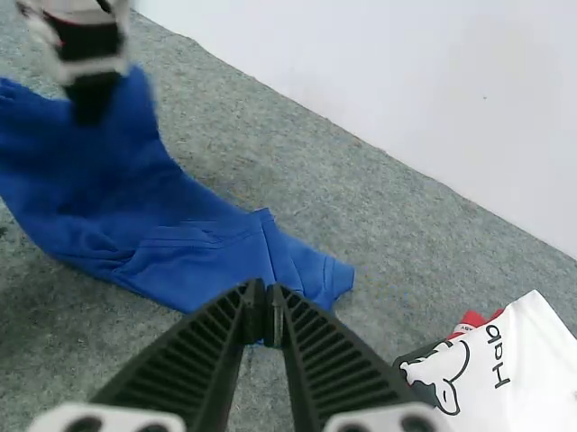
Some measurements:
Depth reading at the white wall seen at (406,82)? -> Approximately 524 mm.
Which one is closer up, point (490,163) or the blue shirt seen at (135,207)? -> I'd say the blue shirt seen at (135,207).
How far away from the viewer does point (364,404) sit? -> Somewhere near 80 mm.
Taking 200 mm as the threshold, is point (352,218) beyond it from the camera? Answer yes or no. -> yes
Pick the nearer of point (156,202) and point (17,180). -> That would be point (17,180).
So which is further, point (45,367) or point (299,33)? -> Point (299,33), by depth.
